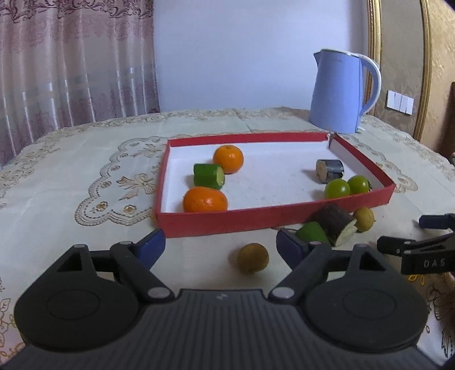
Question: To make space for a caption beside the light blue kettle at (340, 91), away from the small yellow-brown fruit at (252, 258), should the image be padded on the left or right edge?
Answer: right

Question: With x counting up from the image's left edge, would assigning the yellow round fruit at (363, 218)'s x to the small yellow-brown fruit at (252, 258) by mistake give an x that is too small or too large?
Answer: too large

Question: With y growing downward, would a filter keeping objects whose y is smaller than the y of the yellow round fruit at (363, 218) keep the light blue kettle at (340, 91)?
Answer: yes

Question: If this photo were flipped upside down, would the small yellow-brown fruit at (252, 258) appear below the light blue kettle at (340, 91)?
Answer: no

